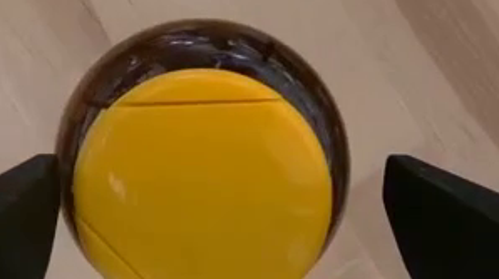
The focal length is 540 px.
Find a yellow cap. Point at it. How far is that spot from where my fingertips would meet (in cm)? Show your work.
Where the fingertips would meet: pixel (228, 174), depth ≈ 10.9 cm
Yellow cap: pixel (201, 177), depth ≈ 9.5 cm
Ahead = object depth - fingertip depth = 9.5 - 10.9 = -1.4 cm
Right of the fingertips ≈ -0.6 cm
Down from the fingertips ≈ -0.2 cm
Distance = sqrt(ahead^2 + right^2 + down^2) = sqrt((-1.4)^2 + (-0.6)^2 + (-0.2)^2) = 1.5 cm
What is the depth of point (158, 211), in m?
0.095
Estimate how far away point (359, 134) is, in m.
0.228
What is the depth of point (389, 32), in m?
0.227
